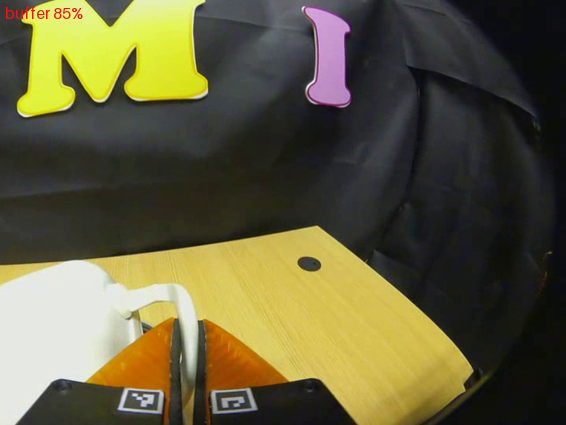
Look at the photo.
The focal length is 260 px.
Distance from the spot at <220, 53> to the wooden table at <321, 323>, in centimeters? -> 56.2 centimetres
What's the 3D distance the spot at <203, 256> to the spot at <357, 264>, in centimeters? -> 35.4 centimetres
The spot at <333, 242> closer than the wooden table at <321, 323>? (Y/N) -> N
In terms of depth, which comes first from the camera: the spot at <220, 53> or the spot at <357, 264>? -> The spot at <220, 53>
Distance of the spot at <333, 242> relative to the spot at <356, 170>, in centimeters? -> 23.4 centimetres
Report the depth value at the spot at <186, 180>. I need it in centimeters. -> 43.8 centimetres
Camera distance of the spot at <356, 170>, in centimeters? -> 68.5 centimetres
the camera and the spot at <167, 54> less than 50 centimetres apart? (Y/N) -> Y
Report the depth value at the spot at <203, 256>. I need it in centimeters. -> 49.6 centimetres
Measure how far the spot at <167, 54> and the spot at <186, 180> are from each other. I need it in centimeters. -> 27.2 centimetres
